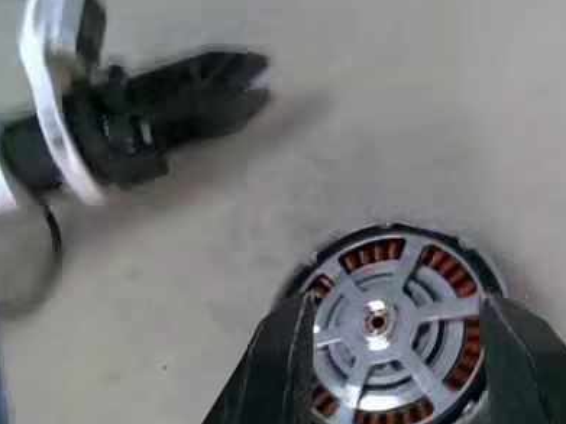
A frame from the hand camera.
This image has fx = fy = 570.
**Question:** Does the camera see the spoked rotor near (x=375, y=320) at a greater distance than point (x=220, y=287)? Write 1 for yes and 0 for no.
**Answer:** 0

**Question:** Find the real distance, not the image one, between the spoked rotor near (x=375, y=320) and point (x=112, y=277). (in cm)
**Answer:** Approx. 16 cm

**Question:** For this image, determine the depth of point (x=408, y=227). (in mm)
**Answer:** Approx. 217 mm

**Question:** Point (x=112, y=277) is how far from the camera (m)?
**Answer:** Approx. 0.31 m

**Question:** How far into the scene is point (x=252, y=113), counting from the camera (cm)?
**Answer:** Approx. 33 cm

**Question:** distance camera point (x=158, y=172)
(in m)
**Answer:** Approx. 0.31 m

